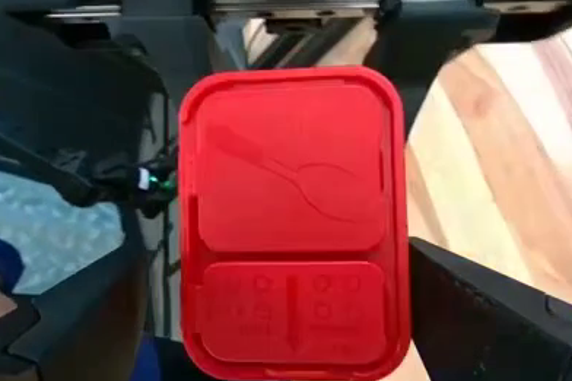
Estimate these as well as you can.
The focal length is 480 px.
Query: How much left-right adjustment before the fingers are lined up with the red lid located at x=295, y=313 in cm?
Result: 0.1 to the right
